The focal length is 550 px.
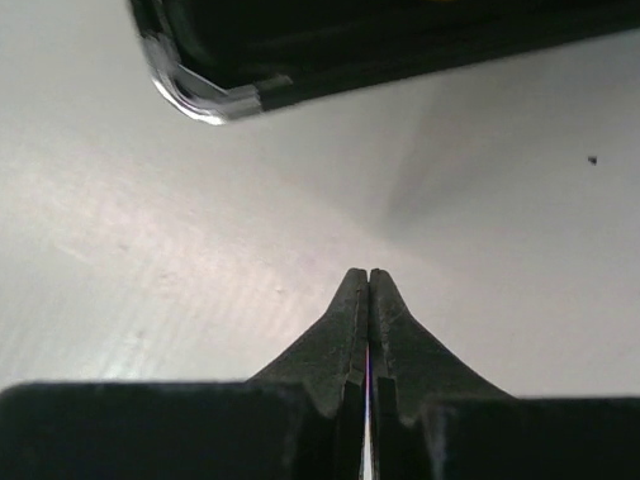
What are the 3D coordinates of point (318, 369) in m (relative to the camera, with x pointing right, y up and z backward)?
(0.000, -0.019, -0.081)

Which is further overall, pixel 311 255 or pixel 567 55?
pixel 311 255

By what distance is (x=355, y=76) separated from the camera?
0.355 feet

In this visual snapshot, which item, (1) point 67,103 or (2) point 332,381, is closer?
(2) point 332,381

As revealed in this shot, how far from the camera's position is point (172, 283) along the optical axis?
17.5 centimetres

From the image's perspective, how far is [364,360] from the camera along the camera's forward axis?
8.8 cm

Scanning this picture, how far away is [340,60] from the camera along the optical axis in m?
0.106

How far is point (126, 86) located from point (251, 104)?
59mm

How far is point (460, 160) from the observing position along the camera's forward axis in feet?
0.496

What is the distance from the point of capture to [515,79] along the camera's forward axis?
140mm

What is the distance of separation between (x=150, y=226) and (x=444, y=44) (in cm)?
10.3

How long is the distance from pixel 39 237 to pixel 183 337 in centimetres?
5.2

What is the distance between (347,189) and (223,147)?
0.120ft

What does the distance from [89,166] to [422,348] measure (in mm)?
114

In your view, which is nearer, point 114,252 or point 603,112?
point 603,112

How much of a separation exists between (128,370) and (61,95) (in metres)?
0.092

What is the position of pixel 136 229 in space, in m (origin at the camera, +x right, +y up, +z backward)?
(-0.054, 0.003, -0.167)

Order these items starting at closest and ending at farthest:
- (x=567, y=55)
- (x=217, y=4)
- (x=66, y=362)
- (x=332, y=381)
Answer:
(x=332, y=381) < (x=217, y=4) < (x=567, y=55) < (x=66, y=362)

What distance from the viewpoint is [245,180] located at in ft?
0.518

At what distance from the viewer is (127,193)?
162 millimetres

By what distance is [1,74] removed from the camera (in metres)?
0.149

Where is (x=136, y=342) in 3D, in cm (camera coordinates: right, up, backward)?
(-5.9, -3.3, -18.6)

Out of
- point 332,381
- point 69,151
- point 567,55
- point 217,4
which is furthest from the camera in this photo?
point 69,151
